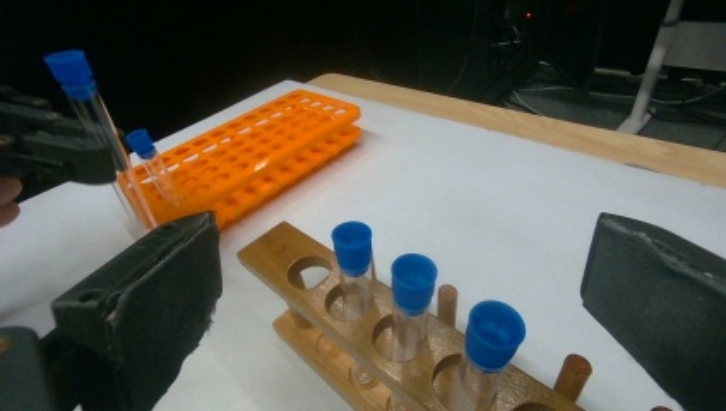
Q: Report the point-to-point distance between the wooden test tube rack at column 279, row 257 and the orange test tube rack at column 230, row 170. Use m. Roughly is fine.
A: 0.19 m
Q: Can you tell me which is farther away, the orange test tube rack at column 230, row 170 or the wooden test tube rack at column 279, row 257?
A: The orange test tube rack
